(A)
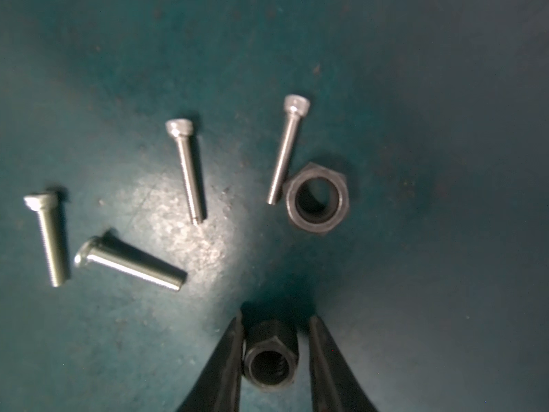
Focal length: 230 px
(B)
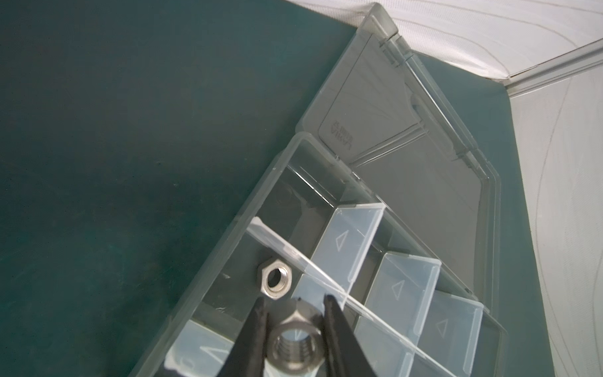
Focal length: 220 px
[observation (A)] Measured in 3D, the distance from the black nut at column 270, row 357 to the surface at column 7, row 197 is 0.120 meters.
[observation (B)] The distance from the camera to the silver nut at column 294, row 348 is 0.077 meters.
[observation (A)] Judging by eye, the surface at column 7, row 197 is 0.090 meters from the camera.
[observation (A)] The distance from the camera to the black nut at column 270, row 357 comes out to 0.094 meters.
